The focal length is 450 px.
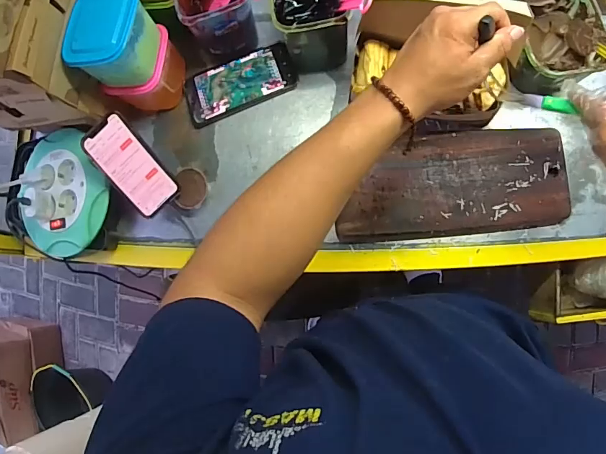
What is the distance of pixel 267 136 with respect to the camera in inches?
24.48

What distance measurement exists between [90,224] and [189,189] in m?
0.159

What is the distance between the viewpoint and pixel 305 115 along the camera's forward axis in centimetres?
61.5

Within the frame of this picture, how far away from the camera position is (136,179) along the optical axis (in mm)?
564

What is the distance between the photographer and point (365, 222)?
587 mm

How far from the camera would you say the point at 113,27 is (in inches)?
17.02

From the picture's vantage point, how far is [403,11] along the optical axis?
47.3 cm

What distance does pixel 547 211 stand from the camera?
0.554 meters

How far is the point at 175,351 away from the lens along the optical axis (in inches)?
11.67

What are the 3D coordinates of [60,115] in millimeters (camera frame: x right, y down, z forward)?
(-344, -130, 531)

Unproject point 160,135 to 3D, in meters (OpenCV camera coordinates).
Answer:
(-0.220, -0.126, 0.636)

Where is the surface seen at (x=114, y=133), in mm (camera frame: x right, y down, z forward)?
(-251, -108, 534)

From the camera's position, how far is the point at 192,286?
0.332m
